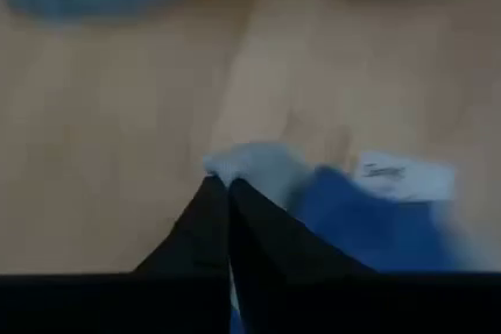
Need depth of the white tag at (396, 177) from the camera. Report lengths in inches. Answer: 9 in
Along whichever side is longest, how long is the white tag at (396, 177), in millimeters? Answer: 59 mm
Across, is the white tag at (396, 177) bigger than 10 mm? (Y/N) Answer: Y
